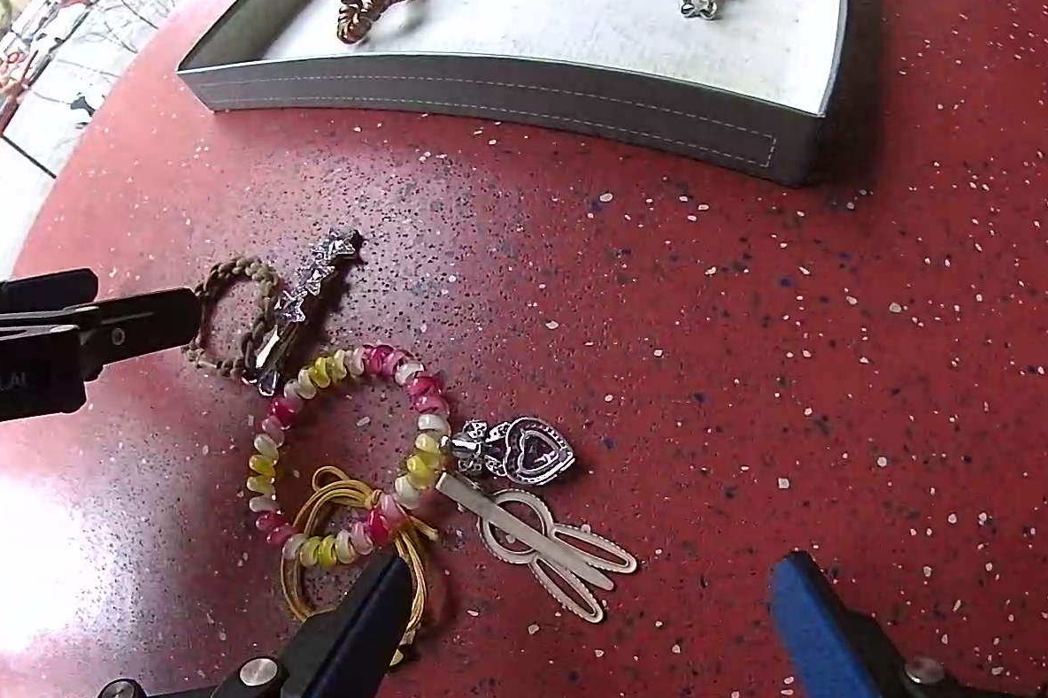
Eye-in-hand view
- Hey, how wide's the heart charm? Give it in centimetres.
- 1.7 centimeters
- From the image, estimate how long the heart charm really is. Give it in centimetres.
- 3.3 centimeters
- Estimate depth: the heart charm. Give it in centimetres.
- 14.5 centimeters
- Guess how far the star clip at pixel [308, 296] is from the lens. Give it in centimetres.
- 15.9 centimeters
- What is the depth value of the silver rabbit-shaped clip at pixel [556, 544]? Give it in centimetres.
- 14.2 centimeters
